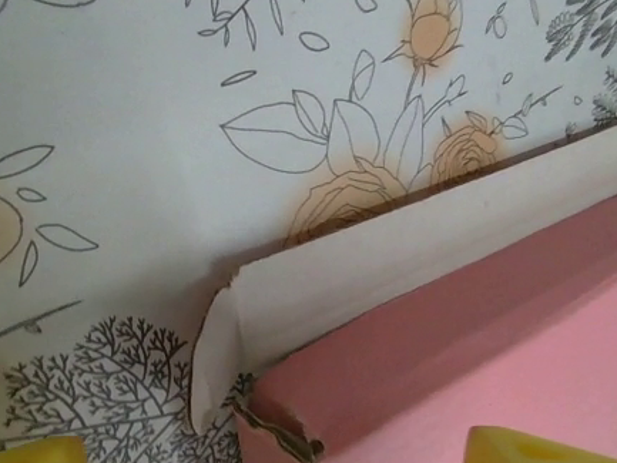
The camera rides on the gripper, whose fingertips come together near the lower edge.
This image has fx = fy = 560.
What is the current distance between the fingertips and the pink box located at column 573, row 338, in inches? Roughly 3.5 in.
